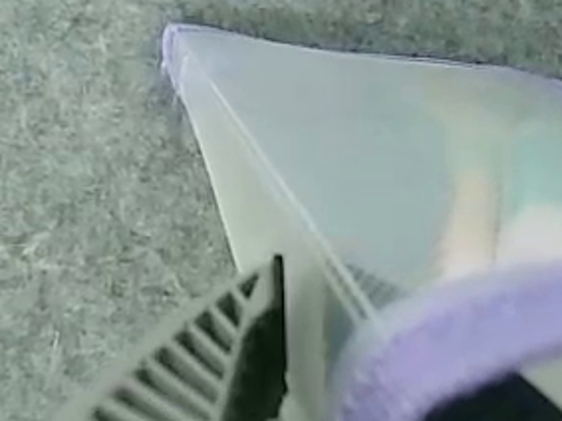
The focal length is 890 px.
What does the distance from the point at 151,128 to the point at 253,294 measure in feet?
0.523

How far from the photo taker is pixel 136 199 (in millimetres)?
284

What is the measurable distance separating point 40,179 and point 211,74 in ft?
0.219

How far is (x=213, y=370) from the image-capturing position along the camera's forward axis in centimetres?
11.3

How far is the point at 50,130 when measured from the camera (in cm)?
28.2

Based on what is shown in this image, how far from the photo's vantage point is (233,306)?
0.430ft

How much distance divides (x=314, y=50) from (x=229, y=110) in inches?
2.48

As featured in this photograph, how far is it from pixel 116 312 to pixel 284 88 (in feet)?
0.288

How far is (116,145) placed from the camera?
284mm

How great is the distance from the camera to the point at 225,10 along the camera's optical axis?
0.291m

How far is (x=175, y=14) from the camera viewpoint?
28.9 centimetres

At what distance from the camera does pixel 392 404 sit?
10.4cm

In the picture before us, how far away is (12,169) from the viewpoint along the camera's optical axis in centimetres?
28.0

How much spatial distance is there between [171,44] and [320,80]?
0.057m

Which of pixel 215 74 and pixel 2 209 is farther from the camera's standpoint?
pixel 2 209

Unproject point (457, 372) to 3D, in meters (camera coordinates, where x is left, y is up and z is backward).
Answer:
(-0.021, -0.019, -0.106)

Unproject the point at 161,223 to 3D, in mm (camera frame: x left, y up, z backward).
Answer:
(37, -4, -284)

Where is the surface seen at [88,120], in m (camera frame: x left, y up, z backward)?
(0.060, 0.028, -0.283)
